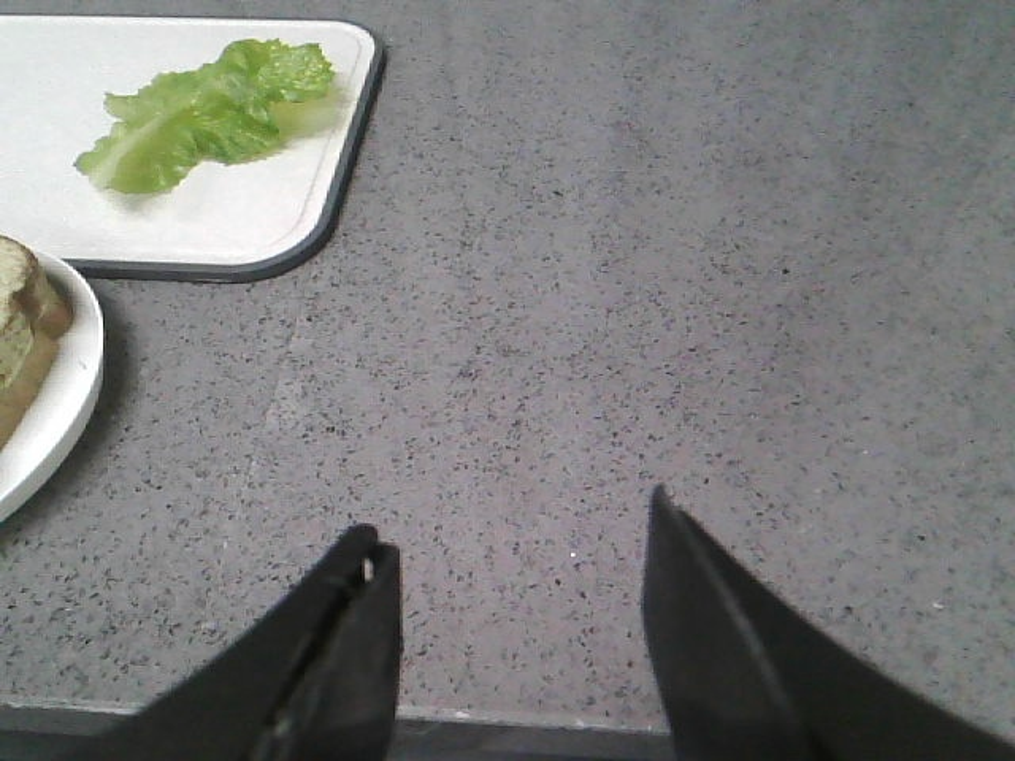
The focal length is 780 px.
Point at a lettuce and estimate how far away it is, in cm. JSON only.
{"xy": [210, 111], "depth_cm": 44.5}
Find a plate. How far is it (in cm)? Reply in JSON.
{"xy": [48, 435], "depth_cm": 32.6}
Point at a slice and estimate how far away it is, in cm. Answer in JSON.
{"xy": [37, 316], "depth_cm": 34.2}
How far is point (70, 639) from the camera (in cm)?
28.0
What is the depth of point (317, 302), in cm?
38.1
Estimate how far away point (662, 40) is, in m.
0.53
